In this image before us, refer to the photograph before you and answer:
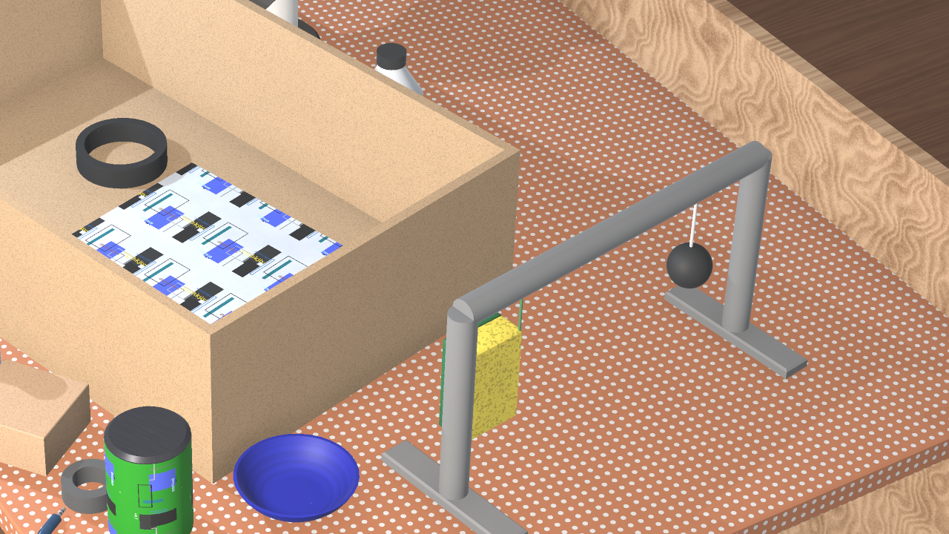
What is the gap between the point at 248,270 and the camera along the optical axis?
2.651 metres

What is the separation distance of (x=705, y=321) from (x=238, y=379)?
50.0 centimetres

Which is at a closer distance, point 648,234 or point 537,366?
point 537,366

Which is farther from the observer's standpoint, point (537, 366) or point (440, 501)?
point (537, 366)

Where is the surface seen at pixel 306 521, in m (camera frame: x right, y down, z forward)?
(-0.148, 0.224, 2.371)

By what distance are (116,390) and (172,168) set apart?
0.395m

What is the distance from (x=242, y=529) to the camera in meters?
2.359

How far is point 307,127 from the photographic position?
2.742m

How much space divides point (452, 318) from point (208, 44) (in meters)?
0.651

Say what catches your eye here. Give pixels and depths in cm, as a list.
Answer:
- can [149,472]: 227.0 cm
- bowl [296,477]: 241.1 cm

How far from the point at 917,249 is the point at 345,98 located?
586 mm

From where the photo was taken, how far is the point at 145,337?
93.52 inches

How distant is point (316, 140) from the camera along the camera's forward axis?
2741mm

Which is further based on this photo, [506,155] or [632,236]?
[506,155]

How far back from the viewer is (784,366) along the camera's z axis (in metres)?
2.555

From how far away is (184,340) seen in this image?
2.333 metres

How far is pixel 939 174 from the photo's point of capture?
2599mm

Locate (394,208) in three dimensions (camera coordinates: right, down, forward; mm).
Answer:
(-80, -58, 2700)
